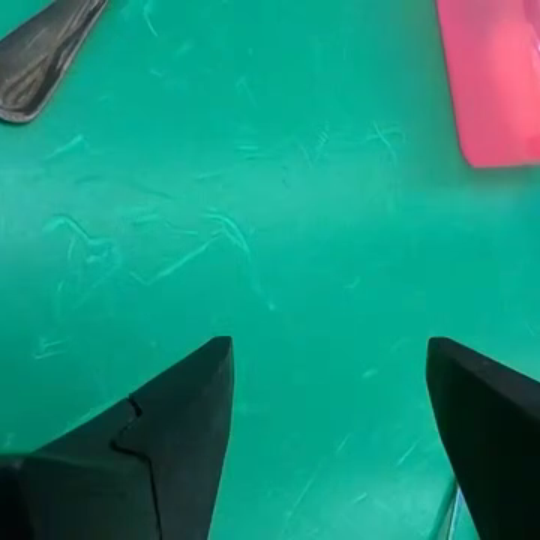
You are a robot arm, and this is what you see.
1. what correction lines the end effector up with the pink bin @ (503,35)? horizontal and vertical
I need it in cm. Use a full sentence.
The horizontal and vertical correction to target the pink bin is 12.8 cm right and 9.4 cm up.
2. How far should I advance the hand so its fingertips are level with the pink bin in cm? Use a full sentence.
Ignoring sideways offset, the pink bin is ahead of the fingertips along the gripper's axis by 24.7 cm.
